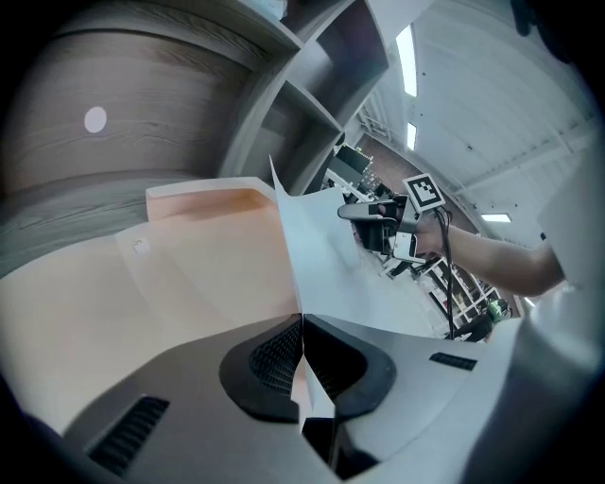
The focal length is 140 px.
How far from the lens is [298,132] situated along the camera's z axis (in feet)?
1.366

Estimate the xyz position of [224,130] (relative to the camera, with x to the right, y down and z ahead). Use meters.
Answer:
(-0.186, -0.281, 0.273)

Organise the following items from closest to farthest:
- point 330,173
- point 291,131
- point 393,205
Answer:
point 393,205, point 291,131, point 330,173

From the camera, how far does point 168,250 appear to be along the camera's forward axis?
0.494ft

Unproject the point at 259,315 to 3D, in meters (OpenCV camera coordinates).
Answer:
(-0.050, 0.088, 0.163)

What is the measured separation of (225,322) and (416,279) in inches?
171.50

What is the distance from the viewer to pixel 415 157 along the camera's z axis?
10.117 feet

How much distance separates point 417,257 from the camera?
0.741 feet

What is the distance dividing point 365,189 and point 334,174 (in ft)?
1.949

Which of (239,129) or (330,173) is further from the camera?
(330,173)

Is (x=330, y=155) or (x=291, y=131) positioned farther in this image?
(x=330, y=155)

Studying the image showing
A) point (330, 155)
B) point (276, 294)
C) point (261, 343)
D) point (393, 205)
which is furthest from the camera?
point (330, 155)

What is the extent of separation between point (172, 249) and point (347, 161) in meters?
2.633

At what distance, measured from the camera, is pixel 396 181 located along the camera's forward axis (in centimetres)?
361.4

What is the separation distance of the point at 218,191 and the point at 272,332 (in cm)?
23.2

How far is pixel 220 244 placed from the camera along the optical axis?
0.661ft

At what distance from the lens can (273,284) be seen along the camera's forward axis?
0.670 ft

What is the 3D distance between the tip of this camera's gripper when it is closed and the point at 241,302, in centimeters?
9.8

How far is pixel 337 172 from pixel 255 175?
2.233 m

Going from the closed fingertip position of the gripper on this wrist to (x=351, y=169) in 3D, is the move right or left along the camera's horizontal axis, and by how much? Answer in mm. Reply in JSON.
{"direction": "right", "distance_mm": 844}

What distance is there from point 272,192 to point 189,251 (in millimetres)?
208

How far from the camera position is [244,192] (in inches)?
10.55

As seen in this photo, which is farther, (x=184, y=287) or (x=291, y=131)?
(x=291, y=131)

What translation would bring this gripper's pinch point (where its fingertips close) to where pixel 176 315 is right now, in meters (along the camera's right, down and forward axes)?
(-0.138, 0.022, 0.003)

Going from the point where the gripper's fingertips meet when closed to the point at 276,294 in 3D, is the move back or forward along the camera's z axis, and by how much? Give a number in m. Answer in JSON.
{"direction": "forward", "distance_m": 0.085}

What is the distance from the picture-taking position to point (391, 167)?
3.571m

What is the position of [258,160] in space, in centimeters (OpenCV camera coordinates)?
(-13.4, -27.4, 41.6)
